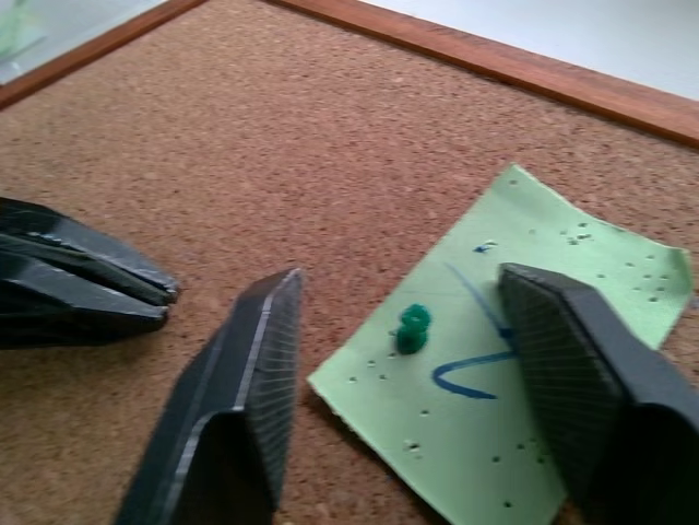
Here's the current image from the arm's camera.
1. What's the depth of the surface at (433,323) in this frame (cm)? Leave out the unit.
10.2
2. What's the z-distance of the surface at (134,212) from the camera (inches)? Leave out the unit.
5.6
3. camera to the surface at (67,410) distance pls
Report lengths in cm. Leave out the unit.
10.3
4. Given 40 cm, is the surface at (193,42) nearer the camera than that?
Yep
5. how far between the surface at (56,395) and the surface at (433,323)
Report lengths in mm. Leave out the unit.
95
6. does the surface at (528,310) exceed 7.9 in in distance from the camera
Nope
